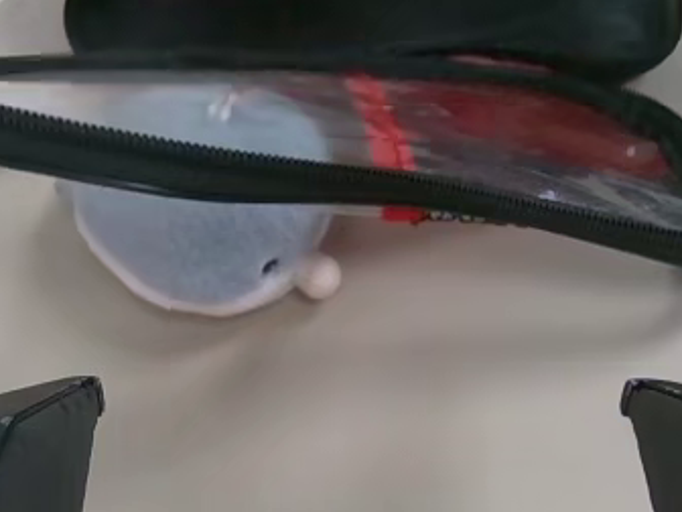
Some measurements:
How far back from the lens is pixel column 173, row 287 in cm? 22.9
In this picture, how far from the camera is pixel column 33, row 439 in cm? 7.6
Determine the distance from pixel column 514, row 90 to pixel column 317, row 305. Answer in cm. 10.3
